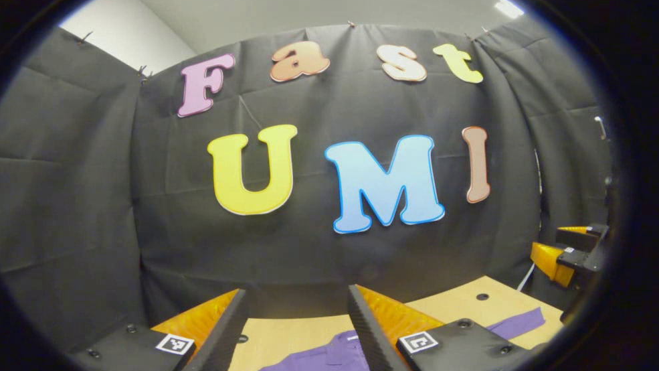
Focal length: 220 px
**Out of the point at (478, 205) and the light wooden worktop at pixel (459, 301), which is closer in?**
The light wooden worktop at pixel (459, 301) is in front.

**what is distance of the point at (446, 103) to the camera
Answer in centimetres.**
The camera is 81.4 cm from the point at (446, 103).

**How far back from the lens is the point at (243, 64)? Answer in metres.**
It's 0.867 m away.

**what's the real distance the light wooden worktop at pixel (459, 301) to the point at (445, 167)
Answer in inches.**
That's roughly 23.8 in.

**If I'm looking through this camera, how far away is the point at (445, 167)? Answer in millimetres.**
The point at (445, 167) sits about 774 mm away.

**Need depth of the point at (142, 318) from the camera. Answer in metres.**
It's 0.558 m away.

